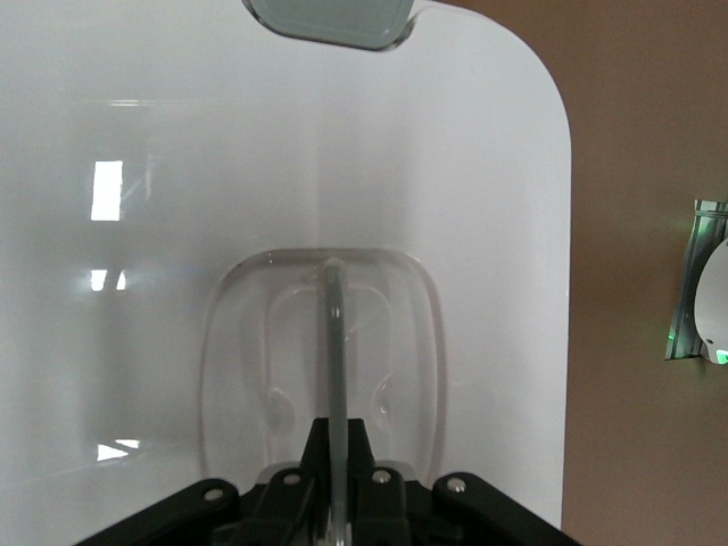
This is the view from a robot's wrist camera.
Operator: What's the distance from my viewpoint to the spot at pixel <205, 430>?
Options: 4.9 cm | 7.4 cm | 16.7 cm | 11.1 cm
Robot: 16.7 cm
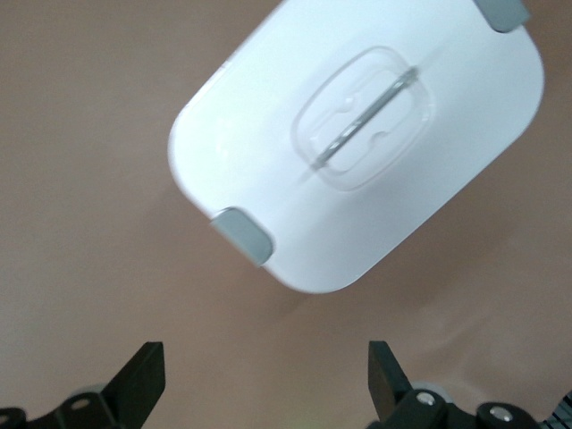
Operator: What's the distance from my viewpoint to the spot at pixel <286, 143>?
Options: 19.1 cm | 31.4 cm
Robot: 31.4 cm
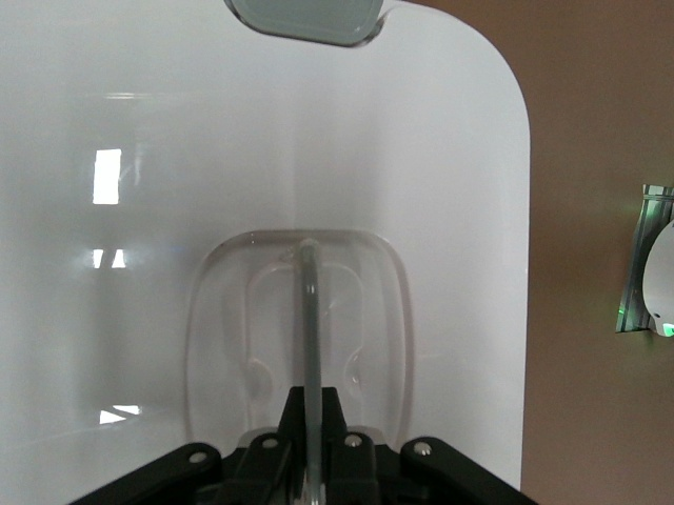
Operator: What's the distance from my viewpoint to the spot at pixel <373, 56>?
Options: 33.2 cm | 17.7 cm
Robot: 17.7 cm
